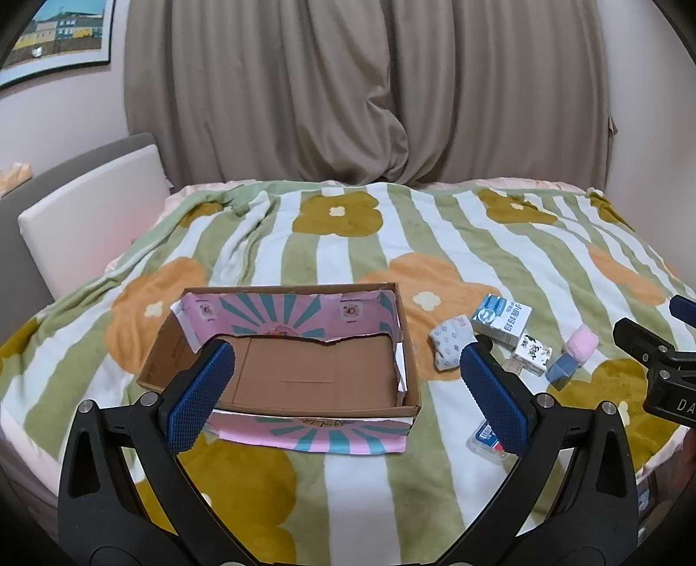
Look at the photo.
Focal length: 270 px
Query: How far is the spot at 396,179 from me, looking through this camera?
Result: 953 millimeters.
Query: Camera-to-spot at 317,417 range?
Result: 214 millimeters.
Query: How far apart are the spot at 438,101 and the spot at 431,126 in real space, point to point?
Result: 100 millimeters.
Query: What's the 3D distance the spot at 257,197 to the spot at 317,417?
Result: 728 millimeters.
